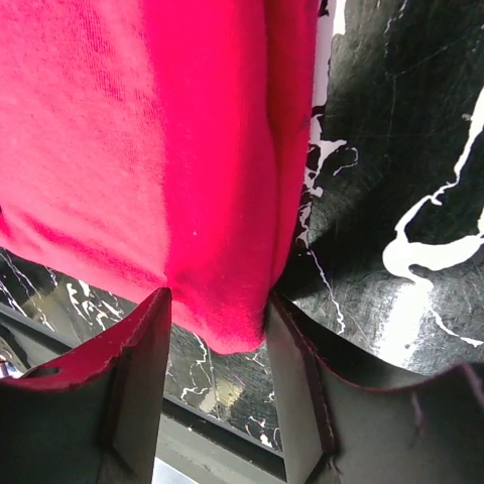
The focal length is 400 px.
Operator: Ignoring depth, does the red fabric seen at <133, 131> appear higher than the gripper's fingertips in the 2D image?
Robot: yes
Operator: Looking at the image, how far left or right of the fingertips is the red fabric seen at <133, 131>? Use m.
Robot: left 0.024 m
